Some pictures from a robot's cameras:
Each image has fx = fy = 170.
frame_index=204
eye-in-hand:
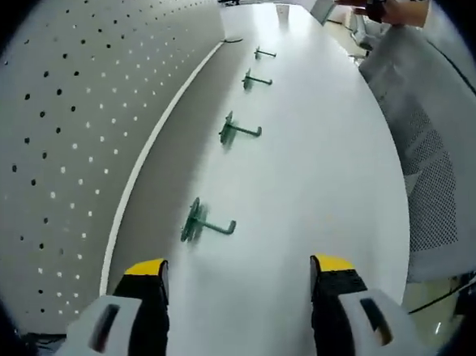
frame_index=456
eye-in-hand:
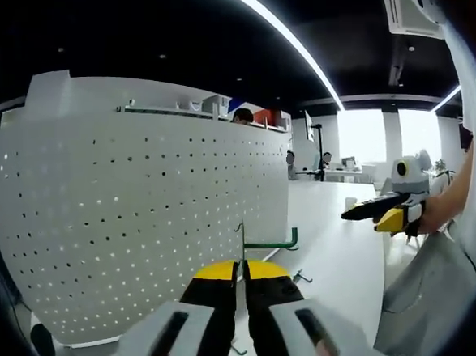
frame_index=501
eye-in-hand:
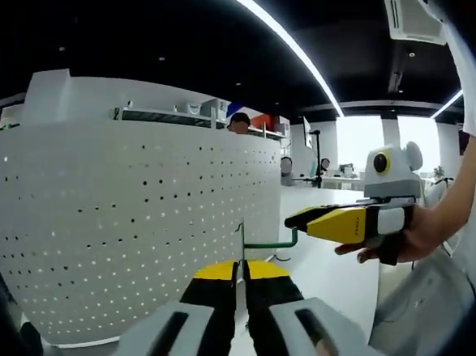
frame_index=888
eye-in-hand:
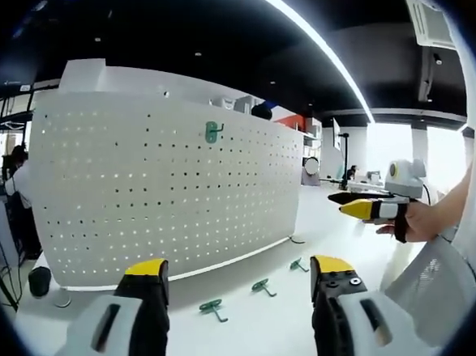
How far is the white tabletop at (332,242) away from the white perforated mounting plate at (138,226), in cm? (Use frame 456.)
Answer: Roughly 59.3cm
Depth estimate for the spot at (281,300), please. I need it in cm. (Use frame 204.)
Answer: Roughly 12.0cm
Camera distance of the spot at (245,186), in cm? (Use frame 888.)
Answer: Roughly 40.7cm
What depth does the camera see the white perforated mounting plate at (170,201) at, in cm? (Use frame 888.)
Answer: Roughly 29.9cm
